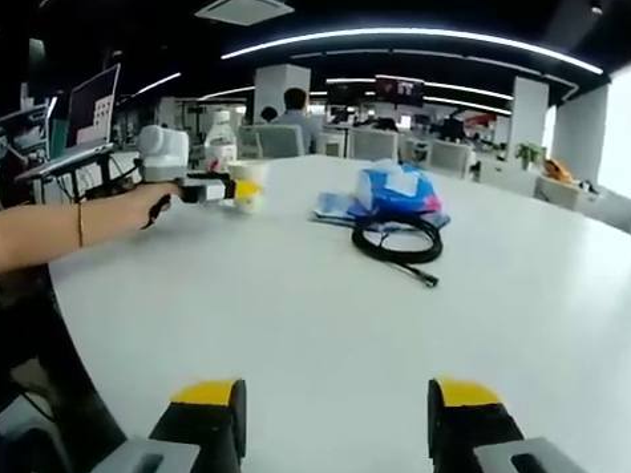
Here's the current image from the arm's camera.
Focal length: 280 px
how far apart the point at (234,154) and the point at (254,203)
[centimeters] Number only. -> 11.2
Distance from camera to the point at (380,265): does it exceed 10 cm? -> yes
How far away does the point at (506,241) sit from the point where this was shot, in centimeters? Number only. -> 41.0
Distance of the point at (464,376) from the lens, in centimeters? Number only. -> 16.4
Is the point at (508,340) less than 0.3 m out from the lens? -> yes
